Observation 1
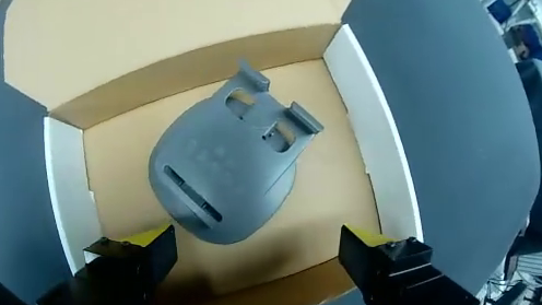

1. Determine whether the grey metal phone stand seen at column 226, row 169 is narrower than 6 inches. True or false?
true
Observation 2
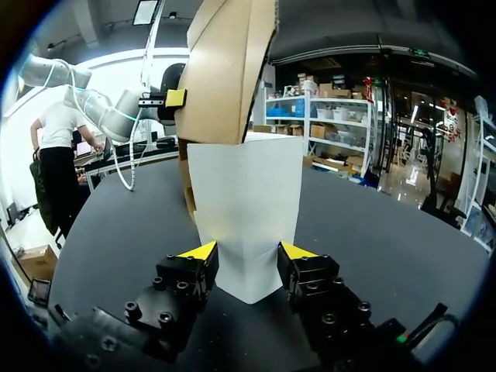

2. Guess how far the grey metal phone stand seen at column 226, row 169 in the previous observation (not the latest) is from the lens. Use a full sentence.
The camera is 5.7 inches from the grey metal phone stand seen at column 226, row 169 in the previous observation (not the latest).
